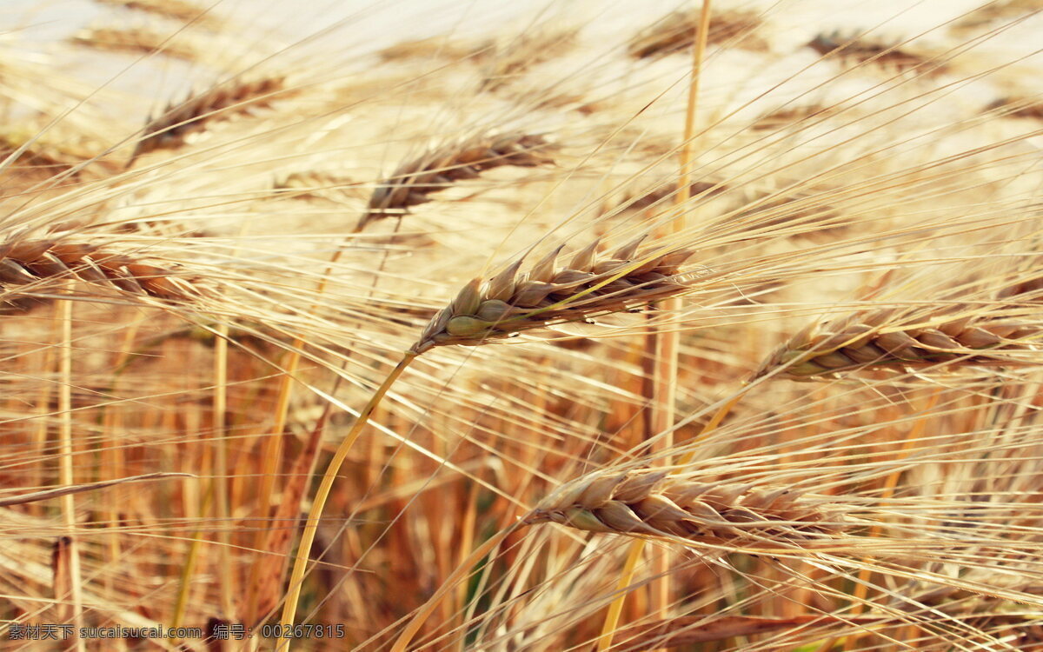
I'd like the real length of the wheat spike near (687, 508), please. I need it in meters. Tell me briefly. Around 0.075 m long.
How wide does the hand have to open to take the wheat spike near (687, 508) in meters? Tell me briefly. Just about 0.014 m.
